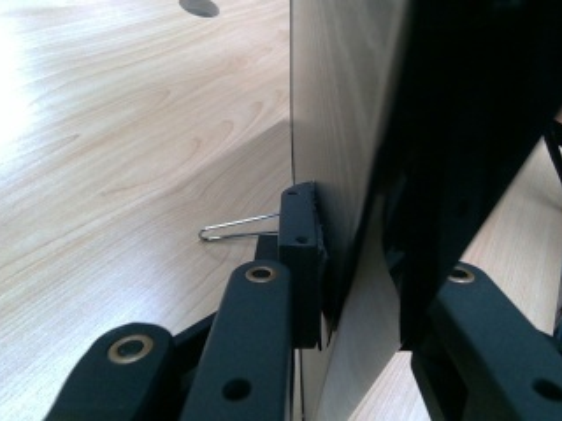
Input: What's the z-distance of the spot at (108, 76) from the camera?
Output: Around 0.357 m.
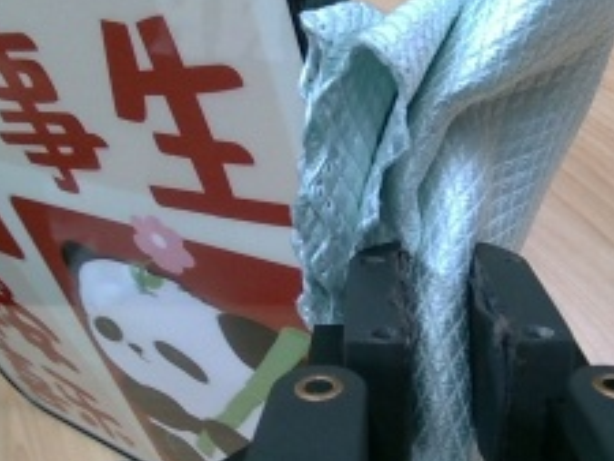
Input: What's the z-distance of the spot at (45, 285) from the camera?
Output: Around 0.227 m.
